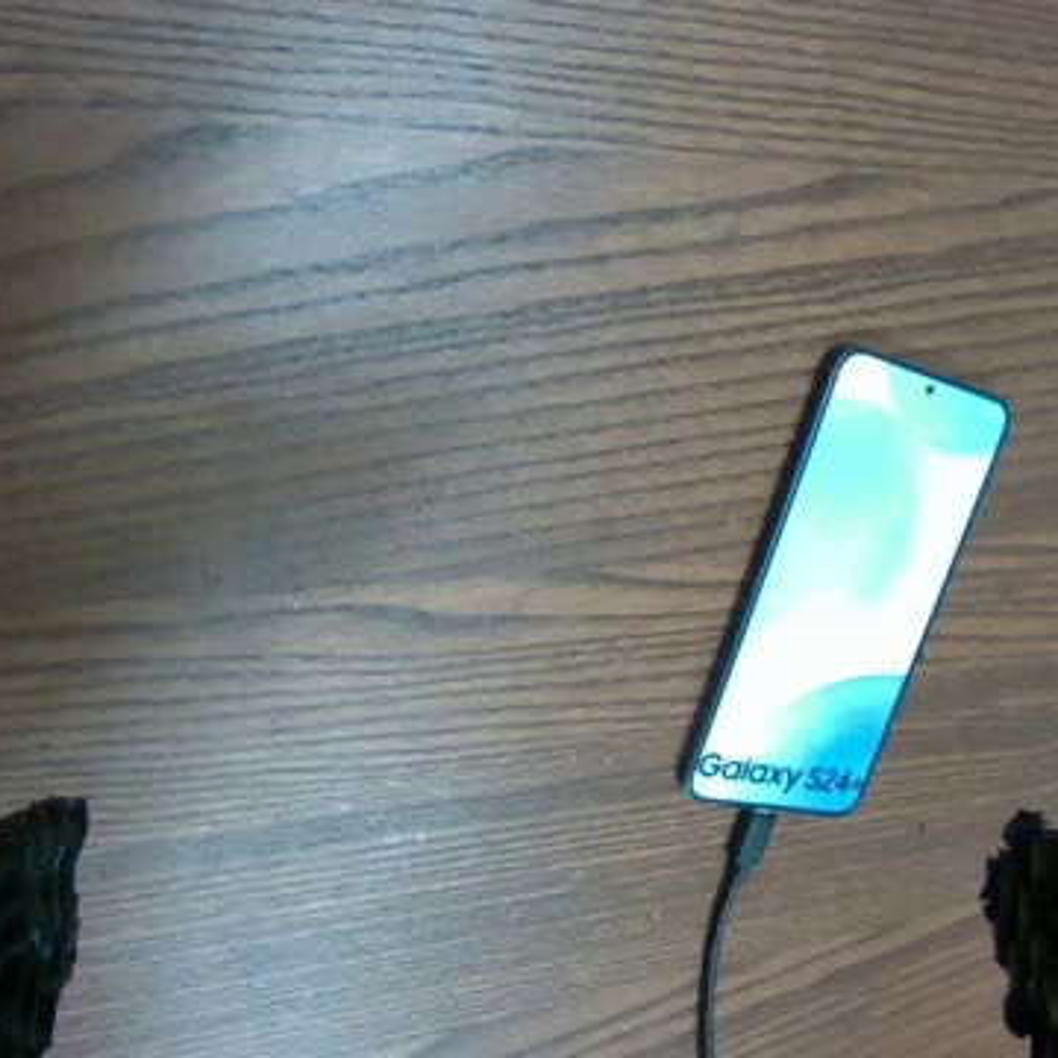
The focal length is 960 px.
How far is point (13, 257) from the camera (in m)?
0.22
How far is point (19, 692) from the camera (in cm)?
24.5
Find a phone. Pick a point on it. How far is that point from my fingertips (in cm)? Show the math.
Where the fingertips would meet: at (545, 869), depth ≈ 9.5 cm
Phone: at (900, 430), depth ≈ 30.8 cm
Ahead = object depth − fingertip depth = 30.8 − 9.5 = 21.3 cm
Right of the fingertips ≈ 11.2 cm
Down from the fingertips ≈ -6.6 cm
Distance = √(ahead² + right² + down²) = √(21.3² + 11.2² + (-6.6)²) = 25.0 cm
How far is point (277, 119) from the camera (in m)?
0.23
